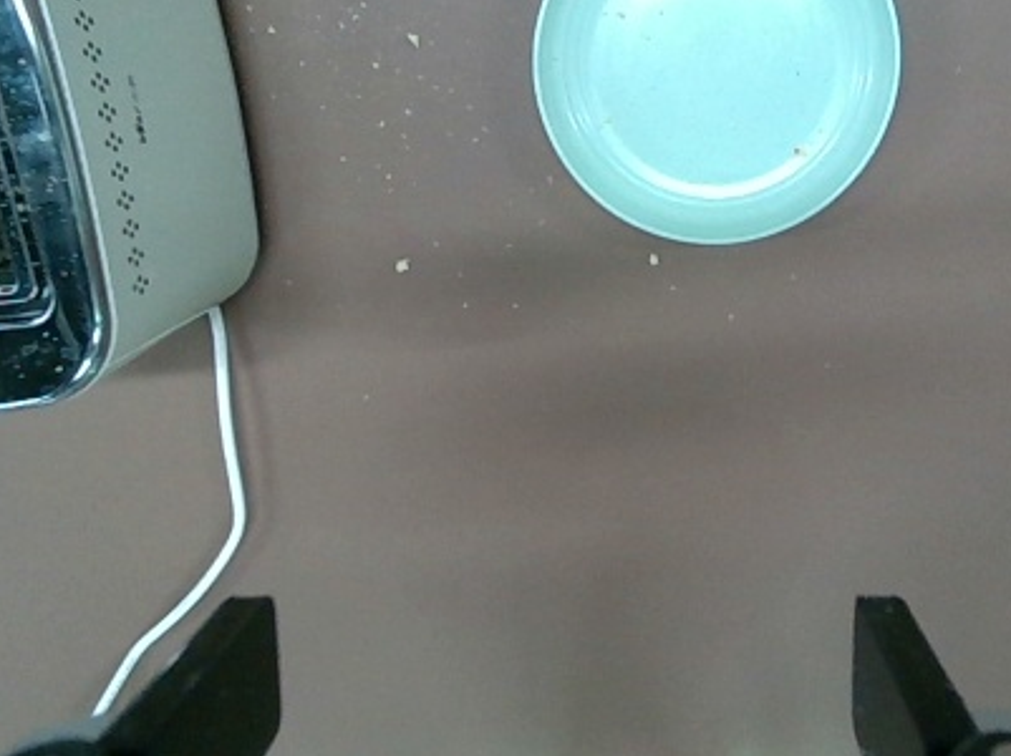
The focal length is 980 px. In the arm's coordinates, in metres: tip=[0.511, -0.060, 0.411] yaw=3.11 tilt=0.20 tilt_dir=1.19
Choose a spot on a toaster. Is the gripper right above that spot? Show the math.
Toaster: pixel (21, 8)
Spot straight below the gripper: (660, 161)
Gap right in the picture: about -0.246 m
Gap up in the picture: about 0.097 m
Picture right, in the arm's axes = (cos(yaw), sin(yaw)) = (cos(3.11), sin(3.11)) = (-1.000, 0.032)
Picture up, in the arm's axes = (-sin(yaw), cos(yaw)) = (-0.032, -1.000)
Move = gap right * picture right + gap up * picture up = -0.246 * (-1.000, 0.032) + 0.097 * (-0.032, -1.000) = (0.243, -0.105) m
Goal = tip + move = (0.511, -0.060) + (0.243, -0.105) = (0.754, -0.165) m
Distance to move = sqrt(0.243^2 + (-0.105)^2) = 0.265 m
Lined up (within 0.02 m)? 0.265 >= 0.02, so no
